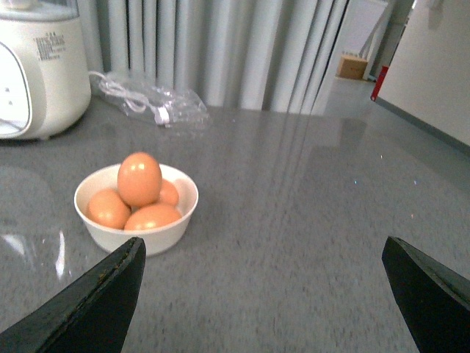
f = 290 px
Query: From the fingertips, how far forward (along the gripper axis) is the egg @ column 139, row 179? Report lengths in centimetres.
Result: Approximately 16.2 cm
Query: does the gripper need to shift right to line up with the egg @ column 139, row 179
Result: No
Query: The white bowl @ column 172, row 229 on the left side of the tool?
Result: Yes
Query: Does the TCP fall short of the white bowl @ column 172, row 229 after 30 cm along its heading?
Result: No
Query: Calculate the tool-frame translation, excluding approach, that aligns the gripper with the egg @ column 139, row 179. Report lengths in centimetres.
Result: Left: 9.9 cm, down: 6.7 cm
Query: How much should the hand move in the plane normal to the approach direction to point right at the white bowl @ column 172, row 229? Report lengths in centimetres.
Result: Left: 6.6 cm, down: 10.2 cm
